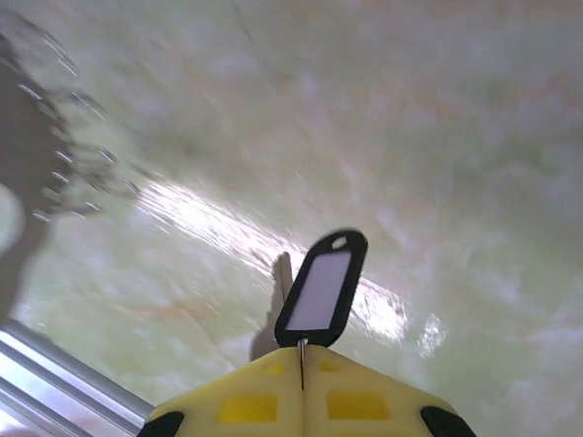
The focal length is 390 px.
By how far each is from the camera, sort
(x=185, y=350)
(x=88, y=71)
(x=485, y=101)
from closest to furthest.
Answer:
(x=485, y=101), (x=88, y=71), (x=185, y=350)

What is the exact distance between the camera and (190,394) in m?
0.070

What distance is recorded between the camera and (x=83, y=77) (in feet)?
0.642

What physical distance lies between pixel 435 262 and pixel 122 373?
19.6 centimetres

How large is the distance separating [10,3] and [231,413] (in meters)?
0.233

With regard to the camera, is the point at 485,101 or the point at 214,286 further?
the point at 214,286

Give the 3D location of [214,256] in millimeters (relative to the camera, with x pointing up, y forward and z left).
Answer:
(-20, 201, 40)

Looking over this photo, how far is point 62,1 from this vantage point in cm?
18.9

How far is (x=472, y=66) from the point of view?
0.150 meters

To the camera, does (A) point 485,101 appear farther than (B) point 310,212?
No

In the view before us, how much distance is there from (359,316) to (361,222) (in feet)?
0.156

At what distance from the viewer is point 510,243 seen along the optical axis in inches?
6.40

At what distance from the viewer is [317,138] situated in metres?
0.173

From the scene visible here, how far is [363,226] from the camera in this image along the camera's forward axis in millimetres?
177

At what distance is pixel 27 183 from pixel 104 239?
0.057 m

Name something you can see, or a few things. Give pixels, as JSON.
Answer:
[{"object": "small black-headed key", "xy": [322, 285]}]

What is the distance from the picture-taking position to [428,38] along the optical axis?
152 millimetres

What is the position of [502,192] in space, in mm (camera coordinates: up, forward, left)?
(11, 158, -88)
